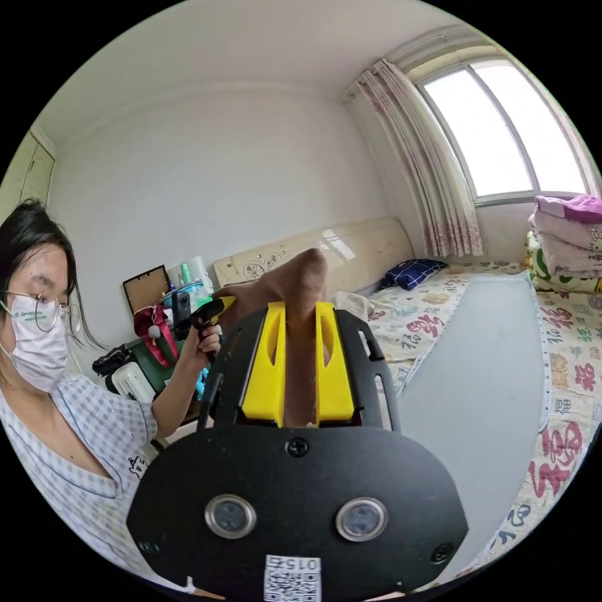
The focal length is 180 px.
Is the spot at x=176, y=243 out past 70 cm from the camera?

yes

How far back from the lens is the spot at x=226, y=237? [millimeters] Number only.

1356

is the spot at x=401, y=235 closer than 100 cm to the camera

no

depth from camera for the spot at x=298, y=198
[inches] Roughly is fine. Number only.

63

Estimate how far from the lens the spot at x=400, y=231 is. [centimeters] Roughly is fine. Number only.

211

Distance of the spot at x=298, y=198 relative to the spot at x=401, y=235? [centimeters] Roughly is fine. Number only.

141

